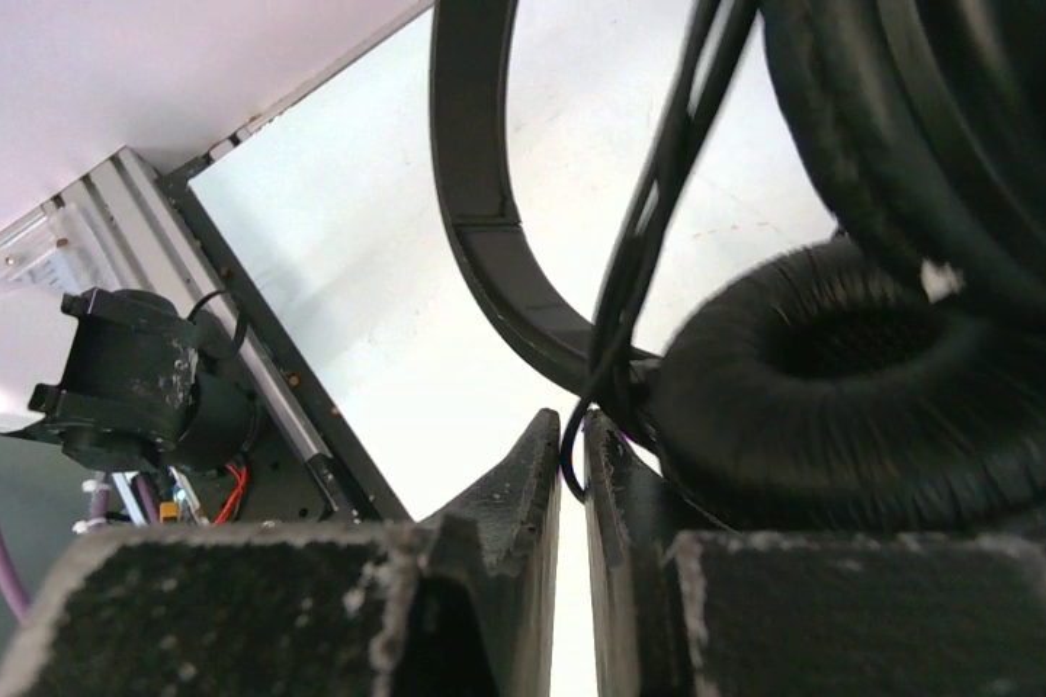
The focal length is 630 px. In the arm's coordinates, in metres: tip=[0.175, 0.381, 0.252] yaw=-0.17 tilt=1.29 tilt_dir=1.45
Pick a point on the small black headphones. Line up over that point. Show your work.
Small black headphones: at (856, 402)
Spot straight below the gripper: (648, 539)
Offset right in the image ≈ 0.051 m
Offset up in the image ≈ -0.015 m (measured in the arm's xy plane; from this camera angle, the point appears above the landing spot)
Image right, in the arm's axes = (cos(yaw), sin(yaw)) = (cos(-0.17), sin(-0.17)) = (0.986, -0.169)
Image up, in the arm's axes = (-sin(yaw), cos(yaw)) = (0.169, 0.986)
Move = offset right * image right + offset up * image up = 0.051 * (0.986, -0.169) + (-0.015) * (0.169, 0.986) = (0.048, -0.023) m
New position = tip + move = (0.175, 0.381) + (0.048, -0.023) = (0.223, 0.358) m
Length of the move = sqrt(0.048^2 + (-0.023)^2) = 0.053 m
Lined up already (within 0.02 m)? 0.053 >= 0.02, so no
